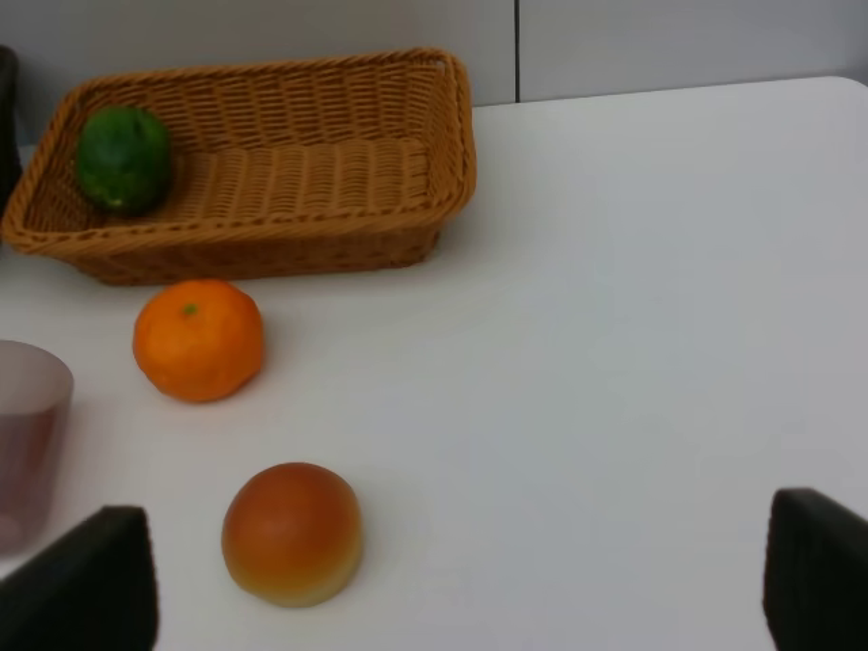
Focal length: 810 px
> If every pixel's x is replaced by image width minus x, does the pink bottle near [34, 379] then sit to the left or right of the fruit near [197, 339]?
right
> If this photo were flipped top-to-bottom, which side of the pink bottle near [34, 379] would the fruit near [197, 339] be on: left or right?
right
